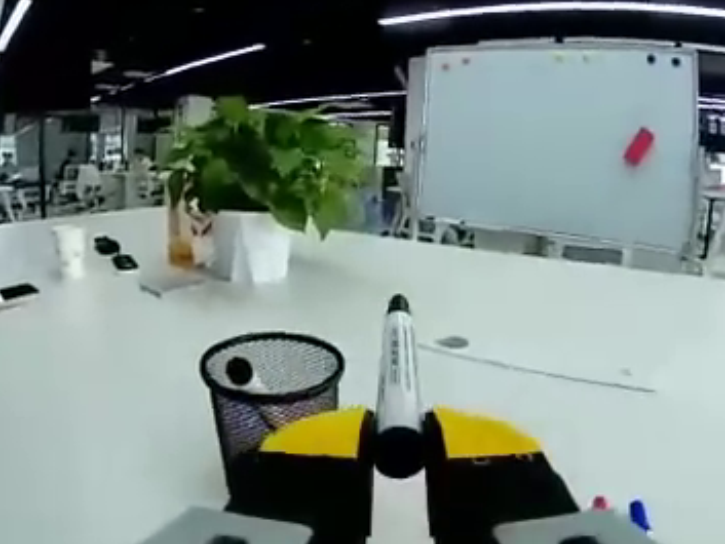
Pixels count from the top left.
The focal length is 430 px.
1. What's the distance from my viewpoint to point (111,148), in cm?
484.5 cm
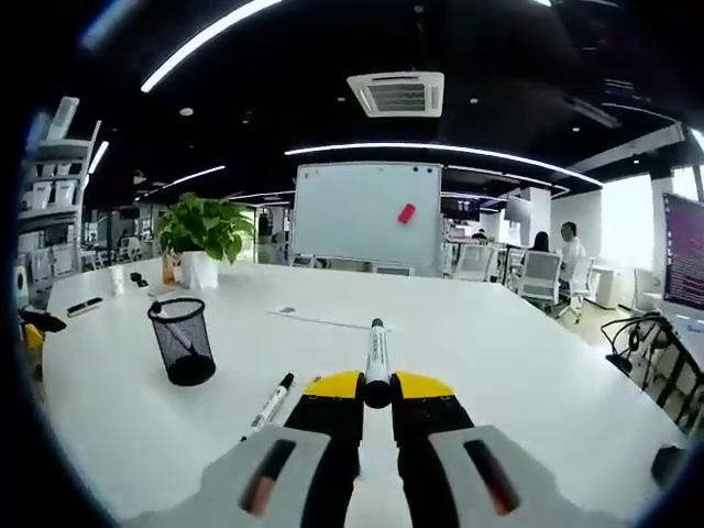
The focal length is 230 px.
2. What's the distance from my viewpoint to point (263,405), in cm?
21.4 cm
